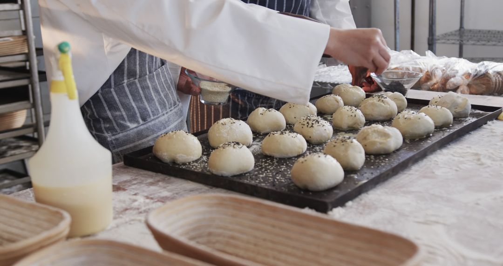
how big is the dough ball at x=316, y=172 lengthwise
[inches] No need to be exact. Digits only.

3

I'm about to grab the plastic squeeze bottle at x=71, y=159. How wide is it, in inches? No need to be exact. Digits only.

4

Compute the real length of the plastic squeeze bottle at x=71, y=159. [inches] No need to be exact. Digits only.

10

Need the closer of the small metal bowl at x=397, y=80 and the plastic squeeze bottle at x=71, y=159 to the camera.

plastic squeeze bottle

From the image, estimate how long the small metal bowl at x=397, y=80 really is. [inches] No need to be exact. Digits only.

4

